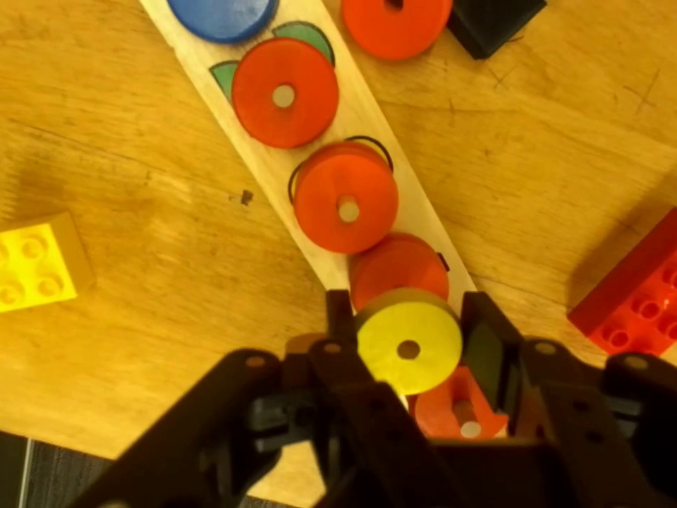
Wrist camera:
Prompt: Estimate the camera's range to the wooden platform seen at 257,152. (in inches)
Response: 7.7in.

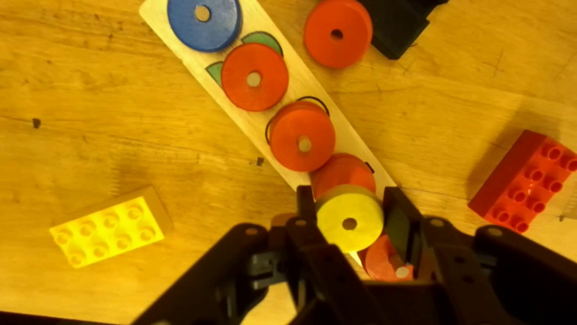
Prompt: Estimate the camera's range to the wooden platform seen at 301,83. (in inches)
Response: 7.6in.

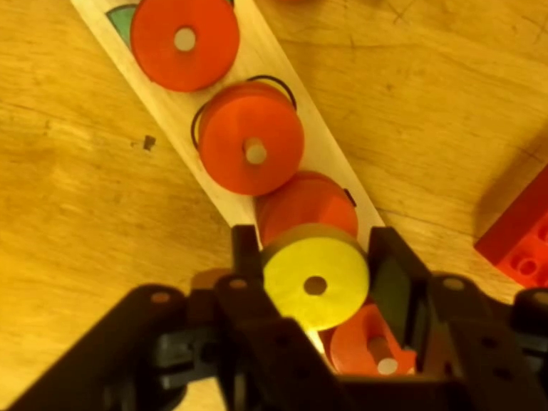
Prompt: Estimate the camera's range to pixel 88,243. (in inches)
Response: 8.6in.

